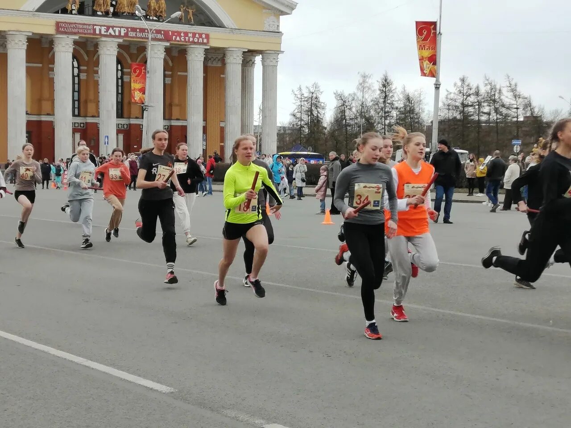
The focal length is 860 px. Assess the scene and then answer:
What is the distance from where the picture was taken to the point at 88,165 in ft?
51.5

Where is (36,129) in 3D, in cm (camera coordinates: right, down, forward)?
(-1926, -655, 6681)

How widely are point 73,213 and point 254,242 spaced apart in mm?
7670

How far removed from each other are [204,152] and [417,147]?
6260 centimetres

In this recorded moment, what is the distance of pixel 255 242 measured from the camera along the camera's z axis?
29.0 feet

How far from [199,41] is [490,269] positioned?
54520 mm

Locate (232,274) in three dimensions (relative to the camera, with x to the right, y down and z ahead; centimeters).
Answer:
(-72, 82, 1167)

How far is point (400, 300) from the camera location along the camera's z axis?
26.6ft

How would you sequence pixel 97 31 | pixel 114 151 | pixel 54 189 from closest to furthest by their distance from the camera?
pixel 114 151 < pixel 54 189 < pixel 97 31

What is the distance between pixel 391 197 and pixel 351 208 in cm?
49

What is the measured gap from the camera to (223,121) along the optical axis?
72500mm

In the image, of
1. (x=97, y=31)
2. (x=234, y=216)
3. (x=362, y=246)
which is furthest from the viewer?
(x=97, y=31)

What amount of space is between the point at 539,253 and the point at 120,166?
35.7ft

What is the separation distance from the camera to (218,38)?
64.7 metres

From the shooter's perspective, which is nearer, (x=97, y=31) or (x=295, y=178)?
(x=295, y=178)

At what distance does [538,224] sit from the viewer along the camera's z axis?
7332 millimetres

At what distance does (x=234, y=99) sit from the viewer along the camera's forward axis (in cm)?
6569

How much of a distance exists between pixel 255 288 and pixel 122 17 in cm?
5743

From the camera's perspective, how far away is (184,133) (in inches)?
2849

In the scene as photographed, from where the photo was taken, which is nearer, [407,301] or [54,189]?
[407,301]

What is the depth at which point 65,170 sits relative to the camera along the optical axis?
53.9 meters

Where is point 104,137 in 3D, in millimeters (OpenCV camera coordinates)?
(-13124, -5505, 62438)

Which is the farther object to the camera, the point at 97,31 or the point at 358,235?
the point at 97,31
